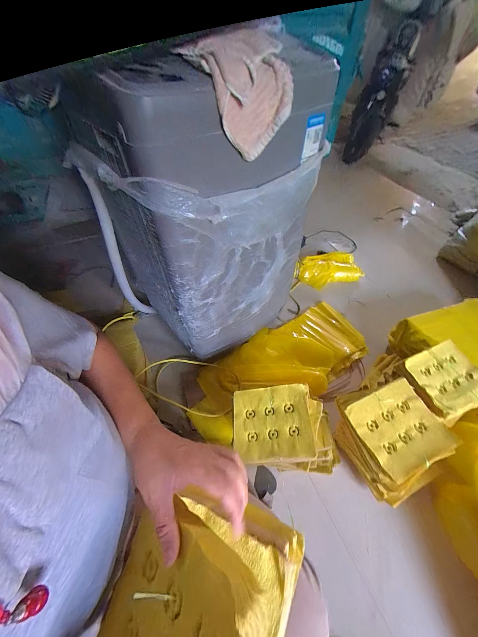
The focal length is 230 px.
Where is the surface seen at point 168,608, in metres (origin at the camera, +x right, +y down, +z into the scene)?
(-0.067, 0.275, 0.217)

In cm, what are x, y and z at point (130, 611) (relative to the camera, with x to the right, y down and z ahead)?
(-11.7, 31.7, 24.7)

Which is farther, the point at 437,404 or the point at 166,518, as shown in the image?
the point at 437,404

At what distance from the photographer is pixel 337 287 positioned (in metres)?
1.169

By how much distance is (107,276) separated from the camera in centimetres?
124.2

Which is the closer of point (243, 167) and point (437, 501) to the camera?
point (243, 167)

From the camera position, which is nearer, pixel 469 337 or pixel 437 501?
pixel 437 501

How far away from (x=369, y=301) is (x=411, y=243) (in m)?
0.866

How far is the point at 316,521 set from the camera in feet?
2.157

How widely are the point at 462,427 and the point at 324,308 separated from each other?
2.017ft

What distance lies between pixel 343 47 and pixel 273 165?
104.6 cm

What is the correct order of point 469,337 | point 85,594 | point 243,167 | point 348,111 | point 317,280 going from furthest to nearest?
point 348,111
point 317,280
point 469,337
point 243,167
point 85,594

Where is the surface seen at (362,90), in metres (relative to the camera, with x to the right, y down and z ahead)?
(0.955, -1.766, 1.773)

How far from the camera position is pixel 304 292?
1149 millimetres

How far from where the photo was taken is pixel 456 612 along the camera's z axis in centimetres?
55.2

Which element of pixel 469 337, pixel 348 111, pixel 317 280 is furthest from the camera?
pixel 348 111

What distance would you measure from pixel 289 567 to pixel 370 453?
0.379 meters

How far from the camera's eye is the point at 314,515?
664 mm

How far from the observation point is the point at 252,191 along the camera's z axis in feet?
1.465

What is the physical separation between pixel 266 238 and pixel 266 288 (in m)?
0.187

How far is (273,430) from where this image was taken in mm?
559

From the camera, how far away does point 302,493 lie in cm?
69.5

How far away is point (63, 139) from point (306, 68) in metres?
0.506
